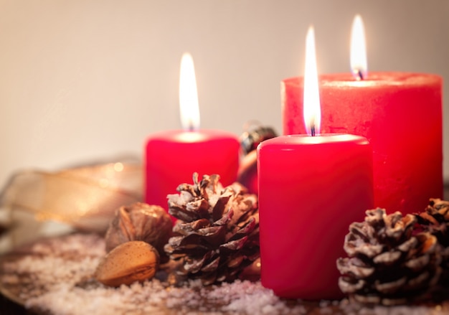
If I'm looking through this camera, how far away is the walnut shell seen at (140, 227), in inches? 22.6
please estimate depth for the pink red candle seen at (309, 204)
Report lengths in inches. 19.7
I want to know how far the pine cone seen at (214, 229) is from the camera. Report lengths in inches. 20.8
